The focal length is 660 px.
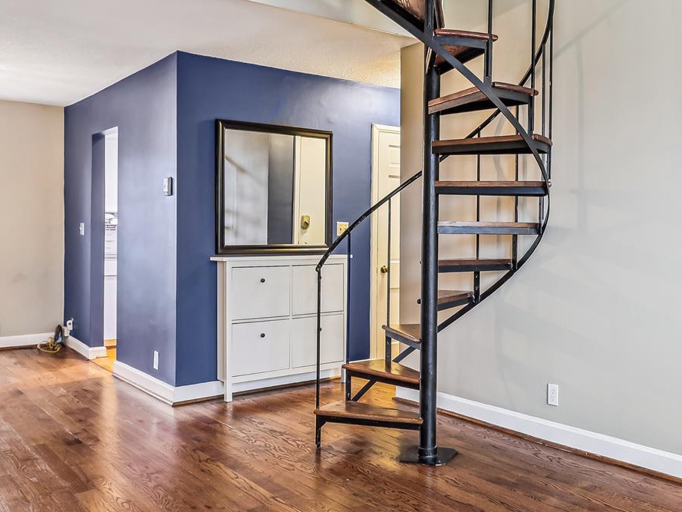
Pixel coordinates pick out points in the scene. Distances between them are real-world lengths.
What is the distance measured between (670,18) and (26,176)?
21.4ft

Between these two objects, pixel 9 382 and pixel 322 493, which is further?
pixel 9 382

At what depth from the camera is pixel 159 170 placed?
5.32 metres

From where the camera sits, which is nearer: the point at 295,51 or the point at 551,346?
the point at 551,346

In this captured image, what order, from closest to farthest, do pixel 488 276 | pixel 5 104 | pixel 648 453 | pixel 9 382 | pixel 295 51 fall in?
pixel 648 453, pixel 488 276, pixel 295 51, pixel 9 382, pixel 5 104

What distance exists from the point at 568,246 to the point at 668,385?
0.93m

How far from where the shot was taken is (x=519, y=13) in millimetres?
3849

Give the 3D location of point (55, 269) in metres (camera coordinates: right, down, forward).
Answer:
(-2.90, 0.13, 7.65)

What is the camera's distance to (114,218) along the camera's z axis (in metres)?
7.32

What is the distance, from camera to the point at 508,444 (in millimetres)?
3739

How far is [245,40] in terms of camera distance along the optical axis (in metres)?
4.62

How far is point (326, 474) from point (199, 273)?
2.17 m

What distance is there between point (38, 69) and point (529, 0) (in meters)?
3.97

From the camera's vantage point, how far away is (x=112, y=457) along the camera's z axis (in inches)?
152

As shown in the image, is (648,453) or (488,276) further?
(488,276)

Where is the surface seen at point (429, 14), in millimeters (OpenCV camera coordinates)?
(464, -1207, 3246)

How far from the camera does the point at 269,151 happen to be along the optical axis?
5388 millimetres

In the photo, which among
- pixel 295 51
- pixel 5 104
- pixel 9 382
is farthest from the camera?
pixel 5 104

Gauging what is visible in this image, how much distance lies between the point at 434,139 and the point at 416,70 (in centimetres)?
112

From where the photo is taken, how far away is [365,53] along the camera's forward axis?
488 centimetres

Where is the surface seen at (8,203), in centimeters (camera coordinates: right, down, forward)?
(-325, -54, 738)

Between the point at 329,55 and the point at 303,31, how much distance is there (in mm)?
597

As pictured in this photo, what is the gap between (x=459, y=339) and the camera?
4.28m
